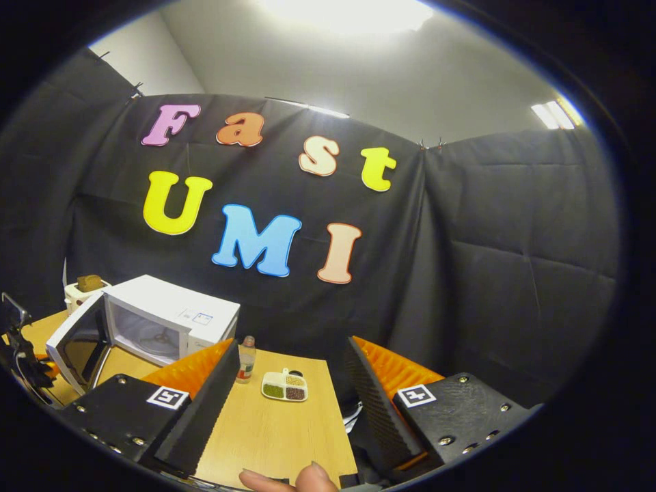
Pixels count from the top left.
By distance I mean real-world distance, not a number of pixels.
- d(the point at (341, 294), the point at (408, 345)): 15.7 inches.
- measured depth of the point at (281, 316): 35.1 inches.
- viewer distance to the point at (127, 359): 14.4 inches.
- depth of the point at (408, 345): 30.7 inches.
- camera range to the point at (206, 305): 23.1 inches.
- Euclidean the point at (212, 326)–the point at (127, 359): 14.5 inches.
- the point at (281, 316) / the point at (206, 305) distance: 14.9 inches.
